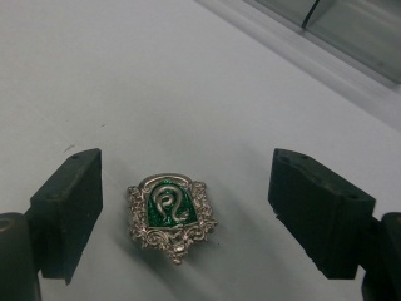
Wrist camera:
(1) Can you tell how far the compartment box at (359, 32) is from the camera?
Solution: 0.162 m
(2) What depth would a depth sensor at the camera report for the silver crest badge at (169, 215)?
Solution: 0.107 m
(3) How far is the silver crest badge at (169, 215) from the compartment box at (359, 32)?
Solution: 0.160 m
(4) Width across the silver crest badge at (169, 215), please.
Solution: 0.034 m
